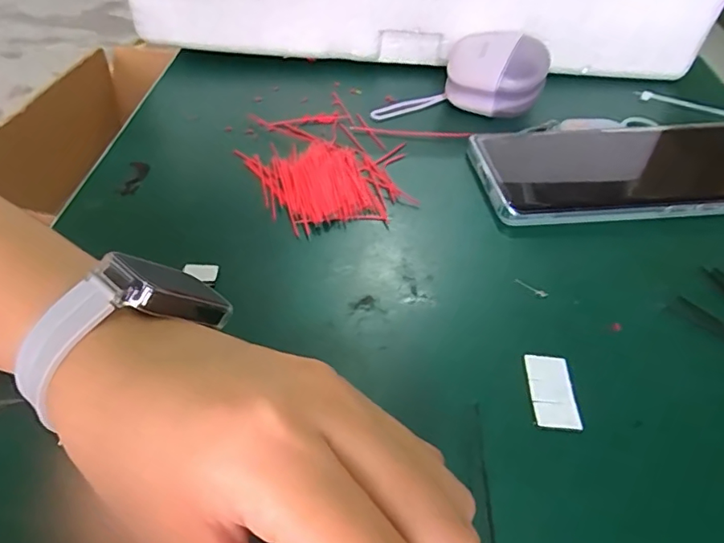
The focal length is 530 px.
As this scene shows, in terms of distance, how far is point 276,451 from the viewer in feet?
0.343

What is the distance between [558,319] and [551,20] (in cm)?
21.6

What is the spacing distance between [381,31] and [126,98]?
0.758 metres

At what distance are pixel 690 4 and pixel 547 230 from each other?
0.682 ft

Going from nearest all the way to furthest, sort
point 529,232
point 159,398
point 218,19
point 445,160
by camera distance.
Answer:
point 159,398 < point 529,232 < point 445,160 < point 218,19

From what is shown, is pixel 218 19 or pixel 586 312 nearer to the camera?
pixel 586 312

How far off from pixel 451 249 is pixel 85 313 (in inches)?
6.60

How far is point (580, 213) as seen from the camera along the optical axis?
269mm

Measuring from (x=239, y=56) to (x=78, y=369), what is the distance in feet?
0.966

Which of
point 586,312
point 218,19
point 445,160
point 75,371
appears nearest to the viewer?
point 75,371

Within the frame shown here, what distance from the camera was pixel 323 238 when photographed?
25.7cm

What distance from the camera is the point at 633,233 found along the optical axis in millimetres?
276

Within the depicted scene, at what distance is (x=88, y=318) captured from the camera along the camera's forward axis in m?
0.146

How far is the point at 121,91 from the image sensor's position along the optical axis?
0.944 m

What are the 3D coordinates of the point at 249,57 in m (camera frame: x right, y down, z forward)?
(-0.080, -0.152, 0.374)

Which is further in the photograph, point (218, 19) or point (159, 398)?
point (218, 19)

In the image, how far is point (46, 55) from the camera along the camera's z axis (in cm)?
181.8

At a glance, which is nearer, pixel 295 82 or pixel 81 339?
pixel 81 339

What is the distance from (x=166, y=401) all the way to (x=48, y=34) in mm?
2329

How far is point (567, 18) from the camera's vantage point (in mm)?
351

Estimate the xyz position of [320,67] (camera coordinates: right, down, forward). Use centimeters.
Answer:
(-3.0, -14.4, 37.5)

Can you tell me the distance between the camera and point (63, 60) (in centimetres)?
181.5

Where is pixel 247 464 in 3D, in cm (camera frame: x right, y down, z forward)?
(-2.2, 3.8, 10.3)
